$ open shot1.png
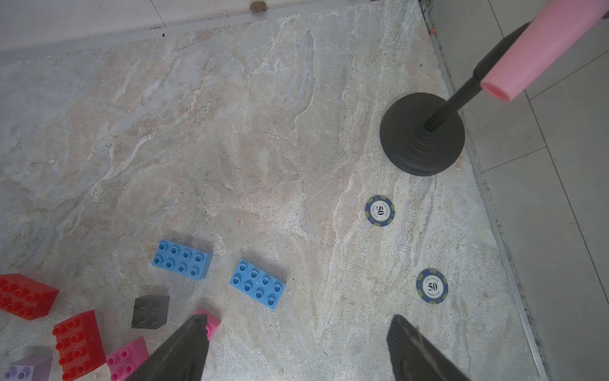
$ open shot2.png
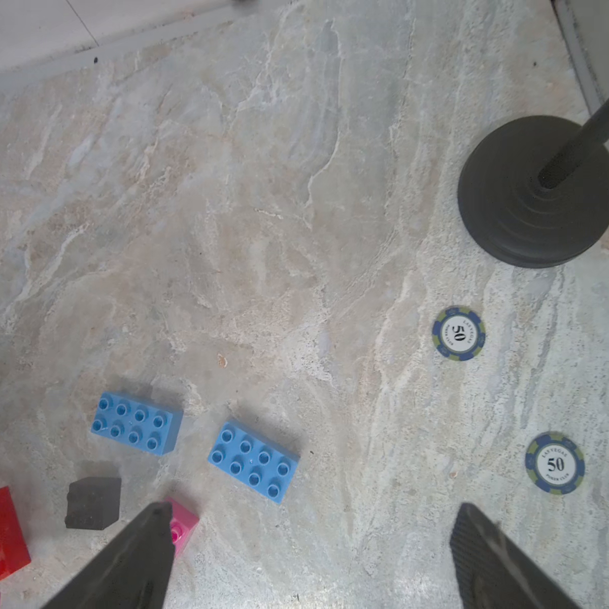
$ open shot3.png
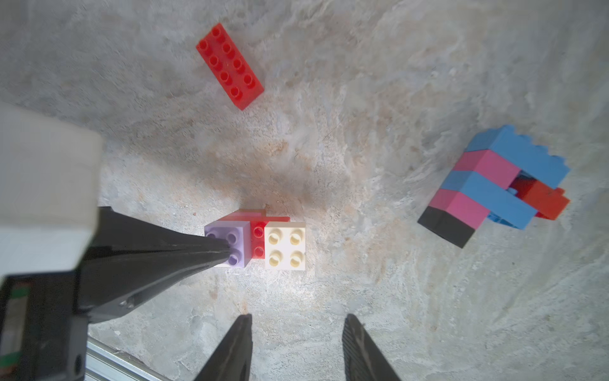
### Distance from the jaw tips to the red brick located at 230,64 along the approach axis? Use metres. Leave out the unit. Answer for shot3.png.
0.174

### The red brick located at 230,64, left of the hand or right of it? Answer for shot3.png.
left

